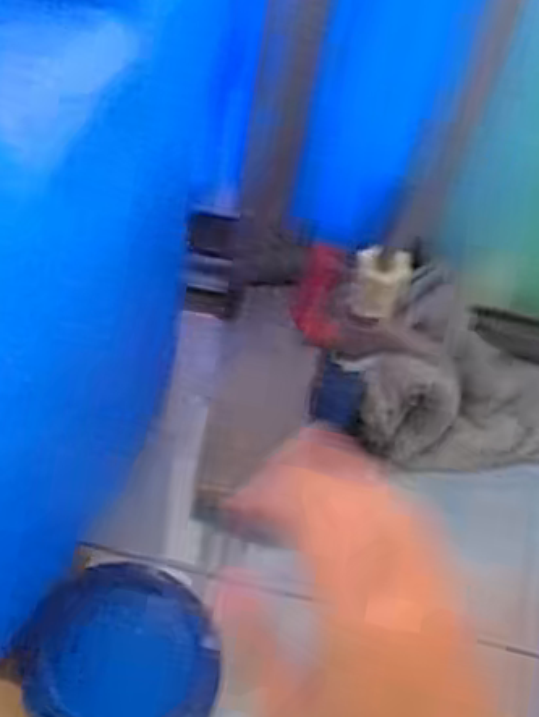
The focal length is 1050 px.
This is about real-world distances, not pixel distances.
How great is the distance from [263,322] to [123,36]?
32.6 cm

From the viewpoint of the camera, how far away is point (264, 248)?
0.73 m

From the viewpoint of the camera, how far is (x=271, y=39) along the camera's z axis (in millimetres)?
601

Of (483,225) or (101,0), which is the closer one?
(101,0)

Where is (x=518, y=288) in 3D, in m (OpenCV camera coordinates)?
(0.165, -0.045, 0.717)

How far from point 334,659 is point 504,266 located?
1.353 ft

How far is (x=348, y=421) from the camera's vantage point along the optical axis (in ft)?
2.31

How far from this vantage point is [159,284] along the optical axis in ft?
2.04

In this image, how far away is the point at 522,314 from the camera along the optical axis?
28.48 inches

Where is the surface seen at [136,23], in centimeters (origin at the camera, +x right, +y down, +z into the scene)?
(-5.7, -14.3, 45.5)

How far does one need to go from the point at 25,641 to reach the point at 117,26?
0.36m

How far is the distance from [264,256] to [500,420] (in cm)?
19.8

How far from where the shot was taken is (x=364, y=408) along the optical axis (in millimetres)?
702

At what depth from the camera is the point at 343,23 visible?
595mm

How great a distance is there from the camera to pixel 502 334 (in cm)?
72.8

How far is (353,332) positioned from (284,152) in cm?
13.3

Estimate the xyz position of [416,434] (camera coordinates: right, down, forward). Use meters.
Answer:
(0.099, 0.052, 0.712)

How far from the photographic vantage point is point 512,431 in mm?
732

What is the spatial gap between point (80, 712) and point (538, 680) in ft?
0.93
